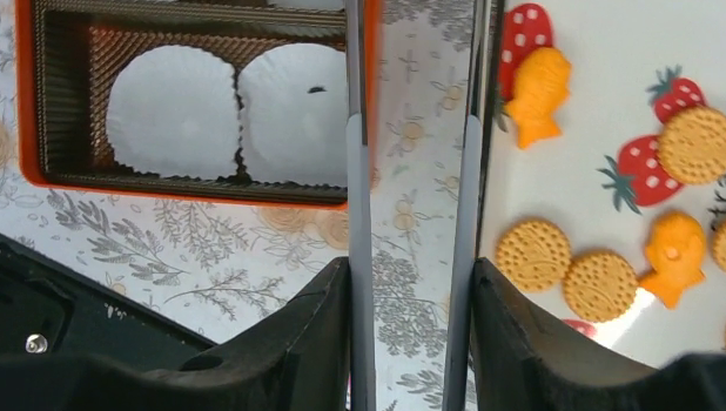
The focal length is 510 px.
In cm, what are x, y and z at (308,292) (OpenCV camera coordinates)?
(-1.2, 1.9, 11.3)

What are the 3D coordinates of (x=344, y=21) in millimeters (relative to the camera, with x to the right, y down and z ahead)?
(-10, -107, 299)

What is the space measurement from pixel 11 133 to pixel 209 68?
0.154 meters

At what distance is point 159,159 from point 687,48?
35.0 cm

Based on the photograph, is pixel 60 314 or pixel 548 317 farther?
pixel 60 314

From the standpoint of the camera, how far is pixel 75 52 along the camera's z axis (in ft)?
1.098

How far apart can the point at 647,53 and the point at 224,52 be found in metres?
0.271

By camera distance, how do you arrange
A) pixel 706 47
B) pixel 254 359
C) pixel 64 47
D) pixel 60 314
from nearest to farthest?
pixel 254 359 → pixel 706 47 → pixel 64 47 → pixel 60 314

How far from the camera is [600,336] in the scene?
331mm

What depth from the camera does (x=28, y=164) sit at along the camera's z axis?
31.2 centimetres

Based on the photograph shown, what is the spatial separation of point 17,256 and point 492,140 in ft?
1.132

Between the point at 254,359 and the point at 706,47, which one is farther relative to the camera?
the point at 706,47

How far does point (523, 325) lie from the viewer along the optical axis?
8.9cm

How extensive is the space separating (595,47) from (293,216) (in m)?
0.227

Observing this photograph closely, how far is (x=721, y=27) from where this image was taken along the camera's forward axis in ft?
0.972

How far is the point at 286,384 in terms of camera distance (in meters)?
0.070

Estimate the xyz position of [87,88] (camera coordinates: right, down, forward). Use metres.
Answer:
(-0.178, -0.076, 0.347)

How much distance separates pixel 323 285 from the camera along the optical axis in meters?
0.118

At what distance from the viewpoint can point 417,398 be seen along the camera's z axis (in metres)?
0.358

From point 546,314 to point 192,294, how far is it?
0.319 meters

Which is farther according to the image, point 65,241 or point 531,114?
point 65,241

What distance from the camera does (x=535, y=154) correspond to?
32.2cm

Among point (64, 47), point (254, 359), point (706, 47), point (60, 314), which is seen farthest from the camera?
point (60, 314)
